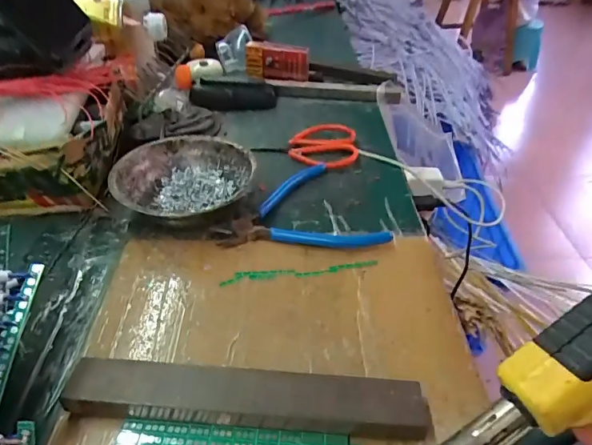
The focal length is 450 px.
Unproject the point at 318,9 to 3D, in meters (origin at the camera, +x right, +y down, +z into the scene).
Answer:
(0.052, -0.500, 1.047)

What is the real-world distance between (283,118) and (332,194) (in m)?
0.18

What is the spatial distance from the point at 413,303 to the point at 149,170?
0.28 meters

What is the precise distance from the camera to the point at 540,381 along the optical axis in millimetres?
180

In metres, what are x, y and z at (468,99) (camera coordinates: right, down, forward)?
(0.626, -0.446, 1.620)

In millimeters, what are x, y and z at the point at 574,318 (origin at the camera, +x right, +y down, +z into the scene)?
(119, 41, 190)

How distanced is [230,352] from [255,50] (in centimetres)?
46.5

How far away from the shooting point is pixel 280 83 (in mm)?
631

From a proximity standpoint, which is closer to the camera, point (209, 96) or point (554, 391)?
point (554, 391)

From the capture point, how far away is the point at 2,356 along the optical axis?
0.23m

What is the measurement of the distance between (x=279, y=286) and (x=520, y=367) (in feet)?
0.62

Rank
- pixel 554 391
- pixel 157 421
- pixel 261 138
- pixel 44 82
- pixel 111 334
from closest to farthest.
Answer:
pixel 554 391 < pixel 157 421 < pixel 111 334 < pixel 44 82 < pixel 261 138

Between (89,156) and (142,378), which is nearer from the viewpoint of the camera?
(142,378)

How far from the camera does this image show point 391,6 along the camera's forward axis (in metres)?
1.64

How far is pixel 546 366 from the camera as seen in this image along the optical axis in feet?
0.60

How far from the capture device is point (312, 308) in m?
0.33

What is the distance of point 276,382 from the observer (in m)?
0.27

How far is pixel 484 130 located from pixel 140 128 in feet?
4.46

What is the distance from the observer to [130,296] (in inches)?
13.13

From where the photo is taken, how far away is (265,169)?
466mm

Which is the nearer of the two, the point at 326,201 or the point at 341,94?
the point at 326,201

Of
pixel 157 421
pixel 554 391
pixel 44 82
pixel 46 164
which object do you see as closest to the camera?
pixel 554 391

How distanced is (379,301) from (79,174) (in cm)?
28.5
